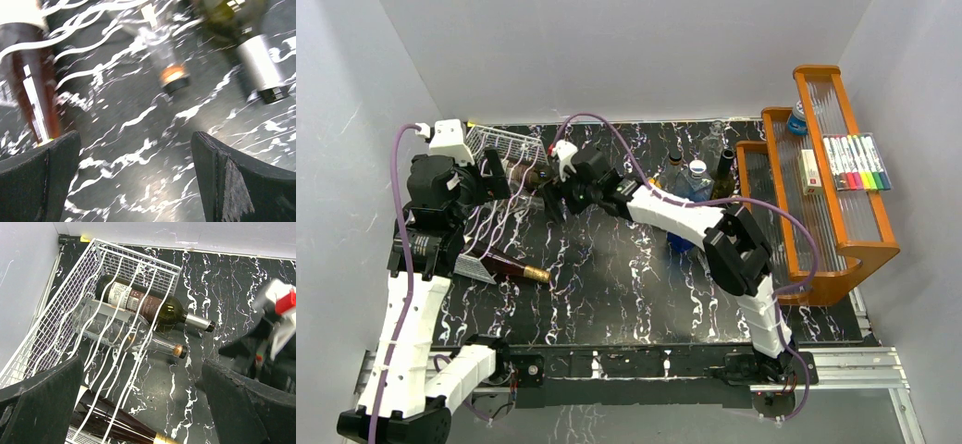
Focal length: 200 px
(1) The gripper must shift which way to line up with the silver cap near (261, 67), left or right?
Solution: Right for the silver cap near (261, 67).
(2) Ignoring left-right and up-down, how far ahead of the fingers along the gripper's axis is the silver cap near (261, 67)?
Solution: 3.1 in forward.
